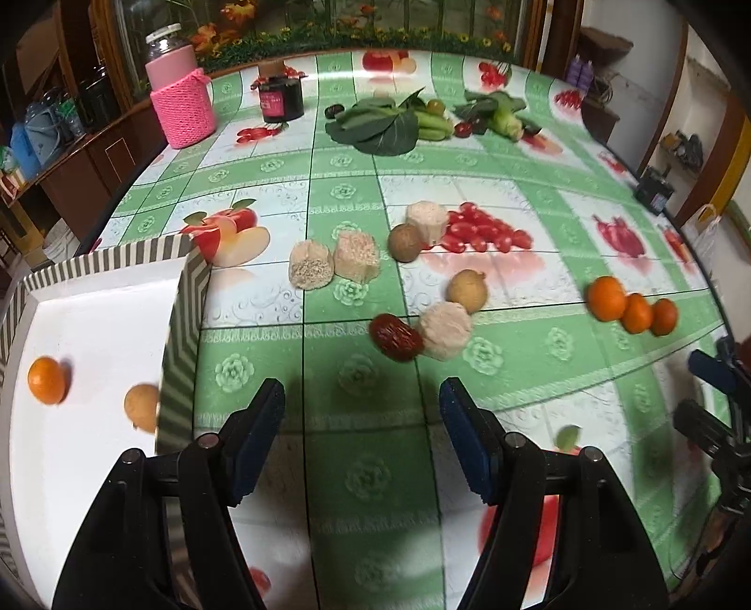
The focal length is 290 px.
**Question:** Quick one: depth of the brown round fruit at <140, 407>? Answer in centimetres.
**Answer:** about 10.7 centimetres

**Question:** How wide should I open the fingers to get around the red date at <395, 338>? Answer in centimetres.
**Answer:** about 1.9 centimetres

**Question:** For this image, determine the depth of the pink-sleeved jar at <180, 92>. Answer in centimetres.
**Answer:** about 23.2 centimetres

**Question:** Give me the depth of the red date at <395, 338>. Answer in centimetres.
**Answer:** about 13.8 centimetres

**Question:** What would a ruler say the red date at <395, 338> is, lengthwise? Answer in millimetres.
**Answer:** about 29 millimetres

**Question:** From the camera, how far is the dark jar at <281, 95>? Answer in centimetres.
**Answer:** about 28.3 centimetres

